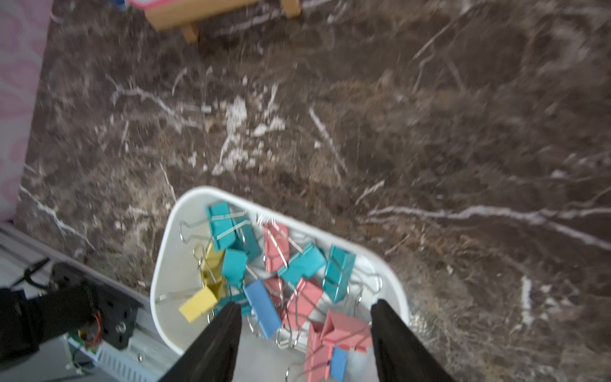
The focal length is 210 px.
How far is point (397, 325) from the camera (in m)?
0.077
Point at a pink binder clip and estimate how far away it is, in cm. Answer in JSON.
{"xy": [347, 332], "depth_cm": 20.6}
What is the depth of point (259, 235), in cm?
26.6
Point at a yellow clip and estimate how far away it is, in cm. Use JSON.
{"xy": [202, 301], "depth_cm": 22.3}
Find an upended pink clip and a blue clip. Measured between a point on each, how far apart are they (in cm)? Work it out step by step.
Upended pink clip: pixel (308, 292), depth ≈ 22.7 cm
Blue clip: pixel (255, 292), depth ≈ 21.8 cm
Offset across the image ≈ 5.5 cm
Depth offset = 22.7 - 21.8 = 0.9 cm
Distance = √(offset across the image² + depth offset²) = √(5.5² + 0.9²) = 5.6 cm
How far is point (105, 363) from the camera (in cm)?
33.2
